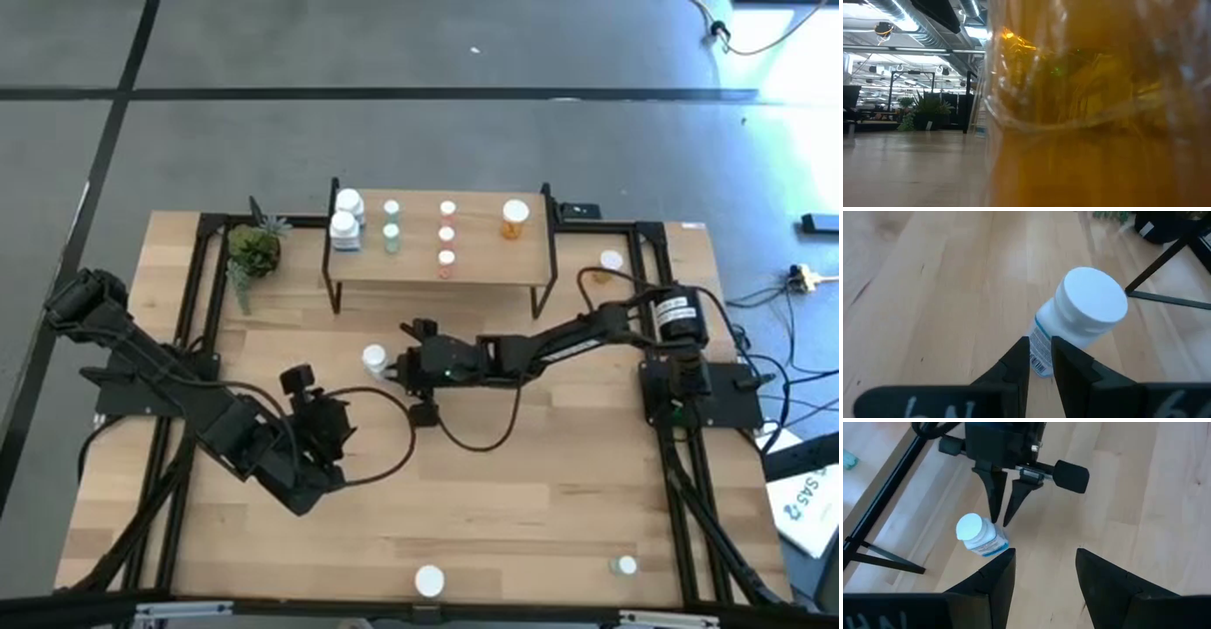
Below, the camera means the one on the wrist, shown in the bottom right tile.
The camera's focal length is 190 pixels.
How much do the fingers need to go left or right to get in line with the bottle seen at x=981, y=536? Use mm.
73mm to the left.

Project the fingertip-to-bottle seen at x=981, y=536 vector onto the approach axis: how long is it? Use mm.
About 130mm.

